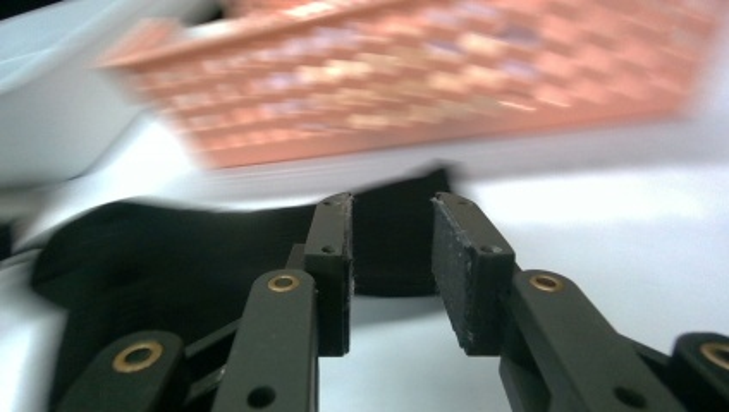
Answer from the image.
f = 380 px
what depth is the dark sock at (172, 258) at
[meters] 0.195 m
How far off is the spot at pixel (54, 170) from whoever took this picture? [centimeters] 28.8 cm
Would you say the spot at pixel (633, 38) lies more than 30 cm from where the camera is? Nope
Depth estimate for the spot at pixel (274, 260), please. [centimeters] 17.8 cm
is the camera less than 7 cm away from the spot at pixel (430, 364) Nope
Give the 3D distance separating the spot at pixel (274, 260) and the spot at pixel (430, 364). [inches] 3.4 in
